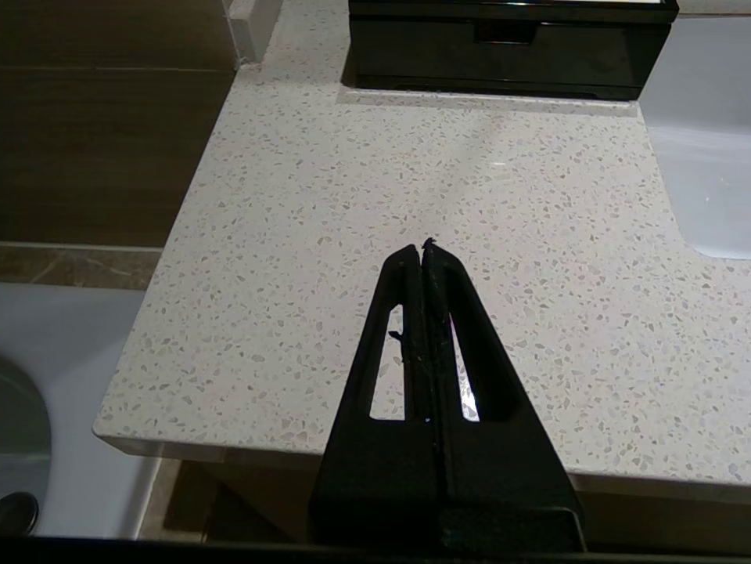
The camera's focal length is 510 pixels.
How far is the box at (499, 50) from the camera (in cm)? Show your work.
Physical span: about 21.5 cm
Opposite edges: (349, 50), (660, 50)
Span in the image = 660 - 349 = 311 px
Distance from the camera = focal length * physical span / span in the image = 510 * 21.5 / 311 = 35.3 cm
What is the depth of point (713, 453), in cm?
23.5
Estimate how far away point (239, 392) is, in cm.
26.1
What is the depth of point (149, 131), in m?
0.48
